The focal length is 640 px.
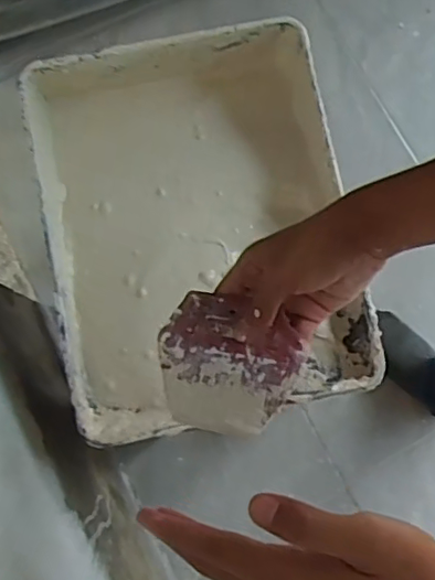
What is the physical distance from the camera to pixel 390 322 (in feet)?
3.455

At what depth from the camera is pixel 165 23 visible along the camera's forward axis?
3.700 ft

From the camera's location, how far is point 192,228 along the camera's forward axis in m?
0.607

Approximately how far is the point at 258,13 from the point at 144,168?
621 millimetres

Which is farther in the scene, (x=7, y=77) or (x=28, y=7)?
(x=7, y=77)

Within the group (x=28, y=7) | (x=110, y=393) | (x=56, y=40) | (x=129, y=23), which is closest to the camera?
(x=110, y=393)

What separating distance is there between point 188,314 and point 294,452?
0.645 m

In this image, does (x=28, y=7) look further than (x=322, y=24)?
No

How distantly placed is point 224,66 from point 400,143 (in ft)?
1.901

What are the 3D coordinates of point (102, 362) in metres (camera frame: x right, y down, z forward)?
(-0.105, 0.066, 0.588)

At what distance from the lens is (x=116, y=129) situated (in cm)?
62.9

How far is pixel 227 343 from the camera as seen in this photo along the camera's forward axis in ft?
1.471

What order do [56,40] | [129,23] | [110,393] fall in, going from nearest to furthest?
[110,393] < [56,40] < [129,23]

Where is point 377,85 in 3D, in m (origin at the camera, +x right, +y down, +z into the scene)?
(0.286, -0.367, 1.132)

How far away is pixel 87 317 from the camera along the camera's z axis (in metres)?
0.586

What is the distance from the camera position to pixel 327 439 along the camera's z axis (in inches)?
41.01

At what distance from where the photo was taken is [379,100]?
1.125 metres

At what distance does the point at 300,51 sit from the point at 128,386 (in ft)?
1.161

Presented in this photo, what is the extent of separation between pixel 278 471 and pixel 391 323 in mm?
299

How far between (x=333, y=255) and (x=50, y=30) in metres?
0.733

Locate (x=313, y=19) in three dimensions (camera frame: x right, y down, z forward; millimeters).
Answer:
(170, -483, 1118)

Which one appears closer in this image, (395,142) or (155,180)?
(155,180)

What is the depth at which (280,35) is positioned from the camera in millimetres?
593
